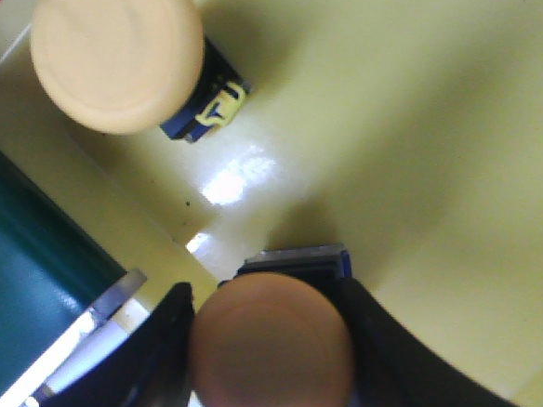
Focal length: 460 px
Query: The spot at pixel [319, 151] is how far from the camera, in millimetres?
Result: 174
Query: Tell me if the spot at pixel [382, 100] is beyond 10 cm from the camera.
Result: Yes
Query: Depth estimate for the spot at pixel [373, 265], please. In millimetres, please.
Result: 179
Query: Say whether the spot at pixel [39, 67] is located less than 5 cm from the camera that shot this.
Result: No
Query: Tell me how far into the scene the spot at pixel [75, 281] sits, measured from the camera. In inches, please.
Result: 4.7
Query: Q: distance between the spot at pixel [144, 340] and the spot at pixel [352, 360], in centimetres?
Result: 4.2
